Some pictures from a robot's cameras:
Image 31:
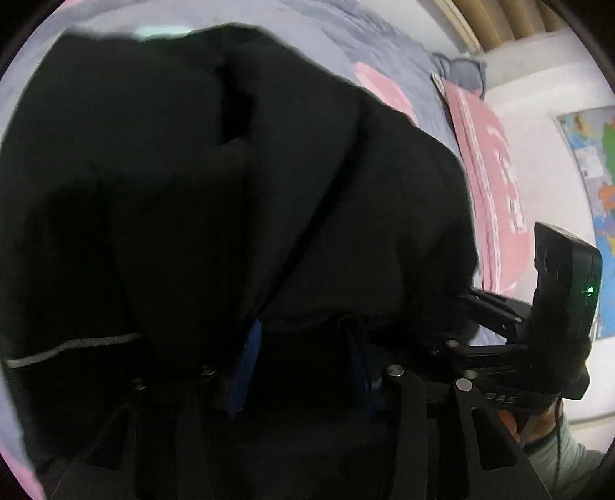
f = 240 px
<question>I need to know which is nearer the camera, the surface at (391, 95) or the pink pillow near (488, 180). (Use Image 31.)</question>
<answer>The surface at (391, 95).</answer>
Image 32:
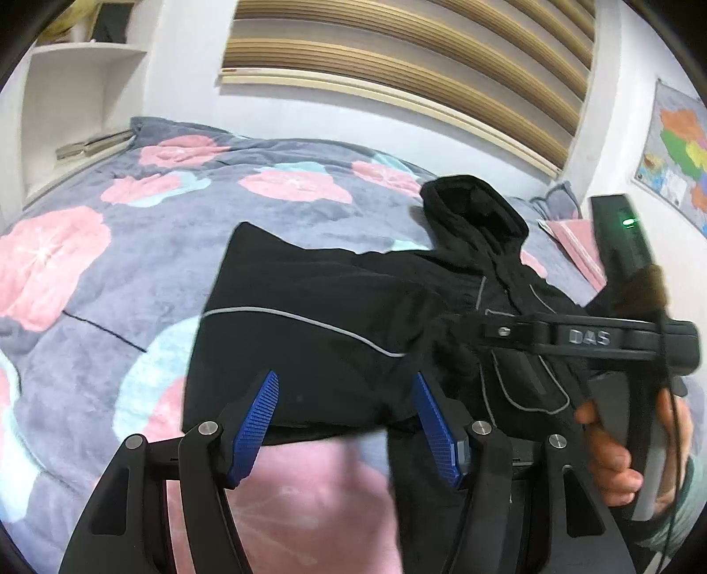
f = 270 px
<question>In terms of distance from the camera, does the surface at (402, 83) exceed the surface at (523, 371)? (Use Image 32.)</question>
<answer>Yes.</answer>
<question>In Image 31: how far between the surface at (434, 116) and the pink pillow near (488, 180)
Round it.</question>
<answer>9 inches.</answer>
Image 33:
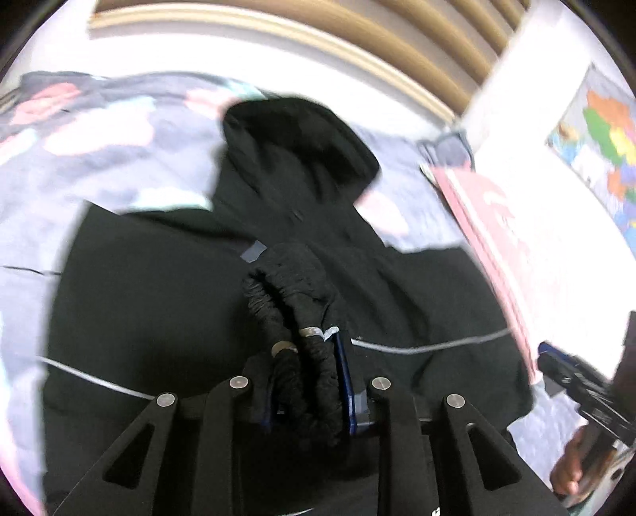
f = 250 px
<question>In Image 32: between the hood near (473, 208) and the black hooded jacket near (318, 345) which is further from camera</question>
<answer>The hood.</answer>
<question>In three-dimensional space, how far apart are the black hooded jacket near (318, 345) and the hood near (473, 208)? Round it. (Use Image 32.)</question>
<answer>21 inches.</answer>
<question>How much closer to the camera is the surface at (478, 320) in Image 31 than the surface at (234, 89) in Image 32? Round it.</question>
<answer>18 inches.</answer>
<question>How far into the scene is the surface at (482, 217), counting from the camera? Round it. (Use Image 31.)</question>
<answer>19 inches.</answer>
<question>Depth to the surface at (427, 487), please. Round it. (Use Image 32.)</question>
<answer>6 inches.</answer>
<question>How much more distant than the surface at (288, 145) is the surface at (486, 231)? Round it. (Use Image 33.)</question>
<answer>7 inches.</answer>
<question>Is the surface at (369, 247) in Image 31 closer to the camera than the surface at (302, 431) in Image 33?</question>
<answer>No.</answer>
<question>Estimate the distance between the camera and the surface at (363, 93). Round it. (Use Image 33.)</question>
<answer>26 inches.</answer>
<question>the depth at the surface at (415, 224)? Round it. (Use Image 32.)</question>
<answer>21 inches.</answer>
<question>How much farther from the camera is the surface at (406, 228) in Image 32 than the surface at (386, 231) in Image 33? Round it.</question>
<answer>4 inches.</answer>
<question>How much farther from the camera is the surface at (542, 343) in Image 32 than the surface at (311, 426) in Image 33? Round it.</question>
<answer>2 inches.</answer>
